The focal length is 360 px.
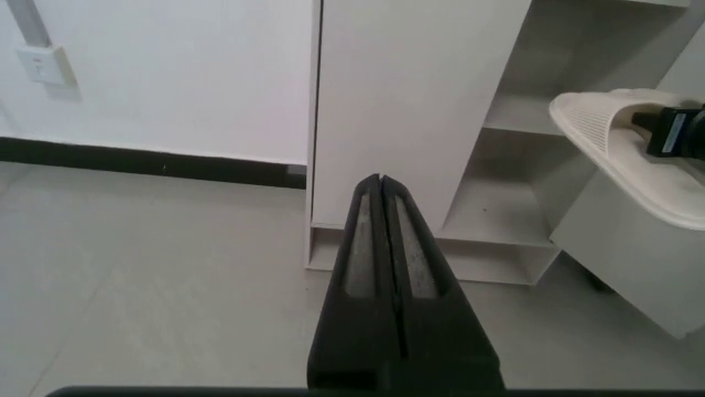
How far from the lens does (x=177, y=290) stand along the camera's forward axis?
621 millimetres

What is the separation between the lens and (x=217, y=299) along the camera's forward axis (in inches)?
24.37

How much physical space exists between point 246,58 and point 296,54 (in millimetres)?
94

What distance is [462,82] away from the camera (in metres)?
0.44

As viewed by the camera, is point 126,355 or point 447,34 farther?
point 126,355

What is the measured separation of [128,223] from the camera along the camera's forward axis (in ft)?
2.32

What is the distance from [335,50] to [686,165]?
351mm

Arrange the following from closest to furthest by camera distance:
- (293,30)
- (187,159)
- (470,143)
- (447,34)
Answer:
(447,34), (470,143), (293,30), (187,159)

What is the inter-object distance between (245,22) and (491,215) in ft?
1.82

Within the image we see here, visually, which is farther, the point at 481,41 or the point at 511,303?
the point at 511,303

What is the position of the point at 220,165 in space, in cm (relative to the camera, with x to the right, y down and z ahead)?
(-28.2, -7.7, 79.4)

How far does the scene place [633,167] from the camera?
0.30 meters

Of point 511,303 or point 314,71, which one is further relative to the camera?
point 511,303

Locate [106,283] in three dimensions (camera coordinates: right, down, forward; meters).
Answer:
(-0.415, 0.143, 0.613)

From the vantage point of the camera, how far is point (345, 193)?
0.55m

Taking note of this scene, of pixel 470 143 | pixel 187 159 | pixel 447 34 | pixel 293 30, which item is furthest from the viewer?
pixel 187 159

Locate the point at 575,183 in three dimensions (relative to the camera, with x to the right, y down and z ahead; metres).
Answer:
(0.367, -0.028, 0.579)

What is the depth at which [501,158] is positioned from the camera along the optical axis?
0.76 metres

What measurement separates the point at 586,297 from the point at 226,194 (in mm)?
783

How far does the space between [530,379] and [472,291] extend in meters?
0.17

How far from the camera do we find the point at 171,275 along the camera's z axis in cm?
64.1

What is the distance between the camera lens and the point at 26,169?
0.78 metres

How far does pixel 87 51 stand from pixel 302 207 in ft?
1.61
